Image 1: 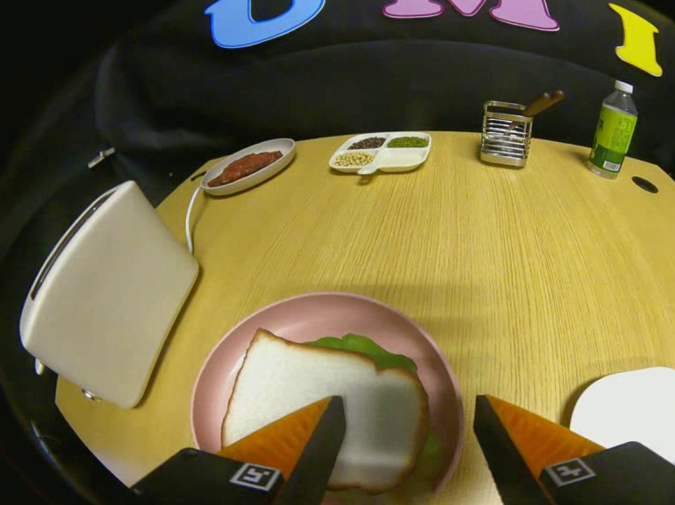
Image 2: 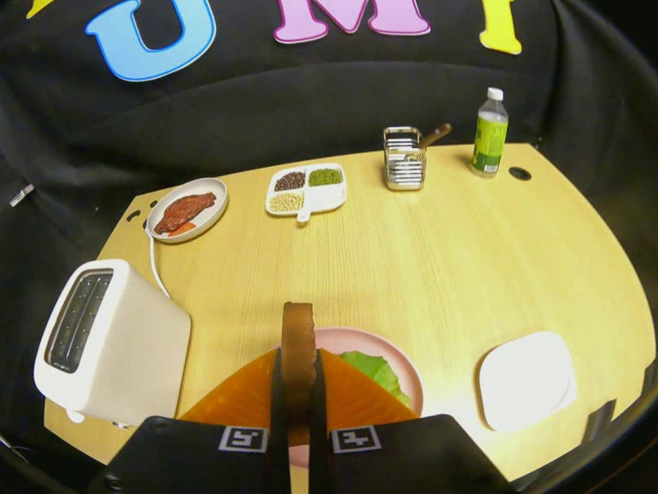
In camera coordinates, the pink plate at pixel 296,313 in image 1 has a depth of 23.2 centimeters.
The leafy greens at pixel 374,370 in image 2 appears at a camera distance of 27.9 centimeters.
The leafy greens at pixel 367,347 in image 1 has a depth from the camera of 19.9 centimeters.
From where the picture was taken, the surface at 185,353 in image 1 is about 26.3 centimeters away.
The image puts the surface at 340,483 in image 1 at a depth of 11.4 centimeters.
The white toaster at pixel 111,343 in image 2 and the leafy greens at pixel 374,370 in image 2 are 27.6 centimeters apart.
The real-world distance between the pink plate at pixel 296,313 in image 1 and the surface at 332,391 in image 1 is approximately 8.6 centimeters.
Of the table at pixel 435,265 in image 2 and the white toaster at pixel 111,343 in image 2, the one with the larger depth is the table.
